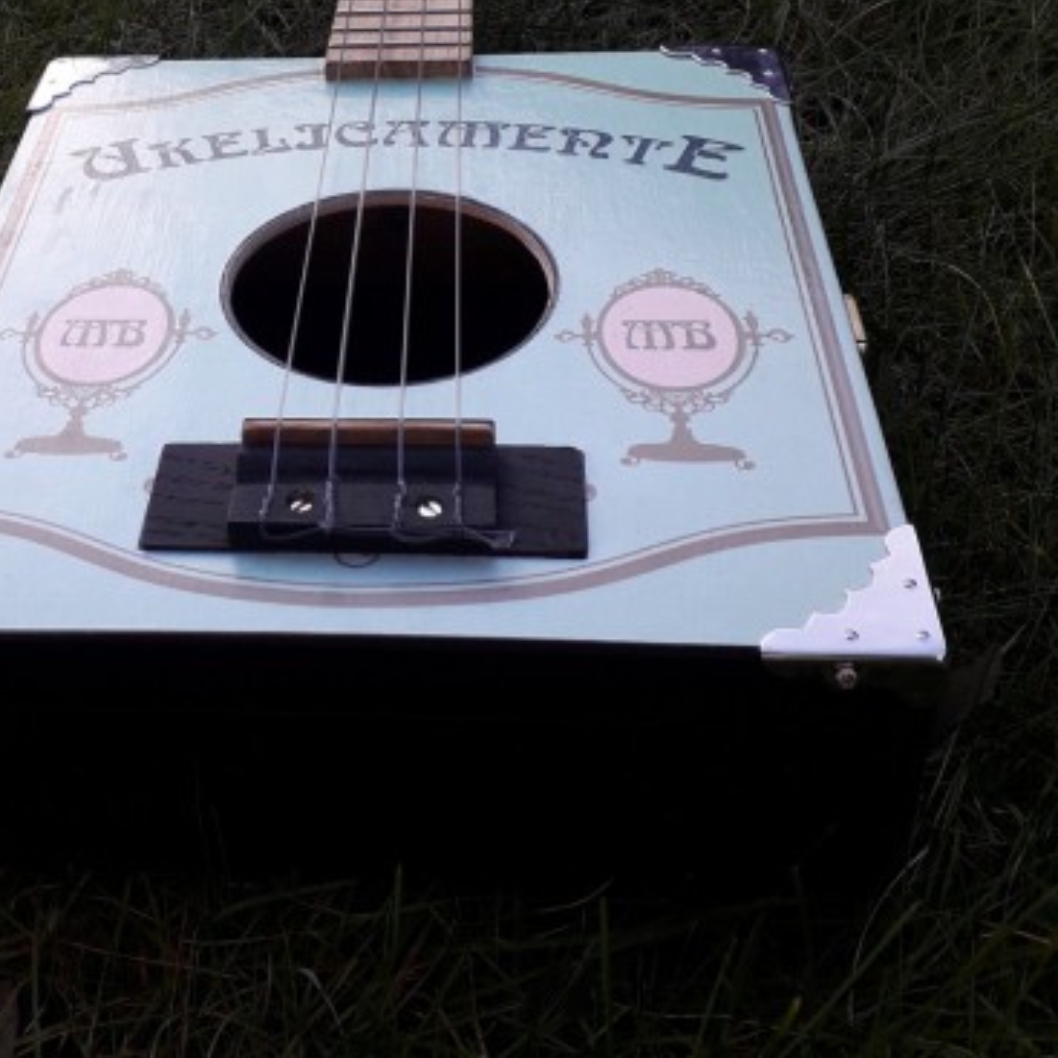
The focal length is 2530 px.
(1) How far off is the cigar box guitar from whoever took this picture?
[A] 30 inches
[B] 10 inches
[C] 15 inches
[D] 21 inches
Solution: D
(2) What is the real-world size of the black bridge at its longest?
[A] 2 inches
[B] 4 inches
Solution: B
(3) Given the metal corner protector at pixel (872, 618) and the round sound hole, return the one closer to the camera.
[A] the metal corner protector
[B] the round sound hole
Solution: A
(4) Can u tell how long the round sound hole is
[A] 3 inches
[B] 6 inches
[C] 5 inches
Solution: A
